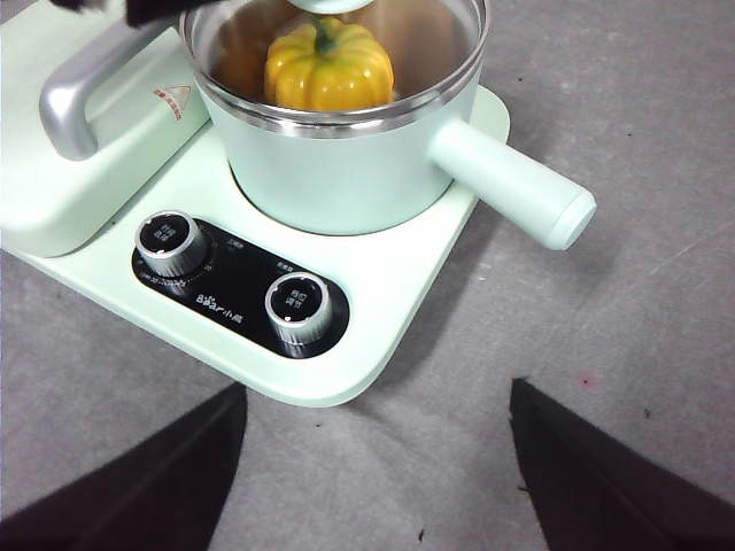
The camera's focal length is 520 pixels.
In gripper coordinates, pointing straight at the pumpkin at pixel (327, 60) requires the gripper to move up.
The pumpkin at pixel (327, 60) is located 24 centimeters from the end effector's fingertips.
